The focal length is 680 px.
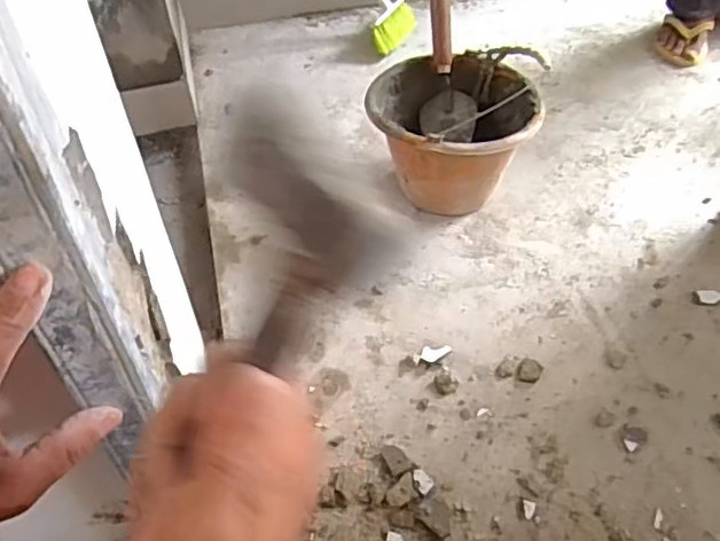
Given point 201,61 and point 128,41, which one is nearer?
point 128,41

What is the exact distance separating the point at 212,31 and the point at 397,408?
96.6 centimetres

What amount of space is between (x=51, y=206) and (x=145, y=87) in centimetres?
95.3

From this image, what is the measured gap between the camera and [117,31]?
1.061 meters

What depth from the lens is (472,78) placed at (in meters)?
1.028

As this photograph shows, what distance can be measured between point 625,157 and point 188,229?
71.4 centimetres

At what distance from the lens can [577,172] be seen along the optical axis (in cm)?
109.4

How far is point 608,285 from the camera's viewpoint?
3.099ft

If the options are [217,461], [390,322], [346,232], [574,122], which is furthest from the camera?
[574,122]

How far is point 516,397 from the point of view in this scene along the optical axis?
33.43 inches

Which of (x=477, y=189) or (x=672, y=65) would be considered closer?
(x=477, y=189)

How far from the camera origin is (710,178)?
1064 mm

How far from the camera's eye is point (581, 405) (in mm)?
832

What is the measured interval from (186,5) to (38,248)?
50.15 inches

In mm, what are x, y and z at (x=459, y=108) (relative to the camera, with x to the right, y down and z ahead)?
(154, -251, 1048)

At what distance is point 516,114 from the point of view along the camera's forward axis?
1032 mm

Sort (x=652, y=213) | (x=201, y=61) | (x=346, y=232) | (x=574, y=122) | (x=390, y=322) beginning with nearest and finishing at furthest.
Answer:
(x=346, y=232), (x=390, y=322), (x=652, y=213), (x=574, y=122), (x=201, y=61)

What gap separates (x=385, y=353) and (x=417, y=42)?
2.456 feet

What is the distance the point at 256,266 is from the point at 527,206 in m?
0.429

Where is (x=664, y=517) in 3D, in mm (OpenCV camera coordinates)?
(331, 269, 737)

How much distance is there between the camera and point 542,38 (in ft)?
4.475

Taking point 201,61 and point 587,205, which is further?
point 201,61

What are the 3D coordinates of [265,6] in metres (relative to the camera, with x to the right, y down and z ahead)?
(-0.198, -0.553, 1.417)
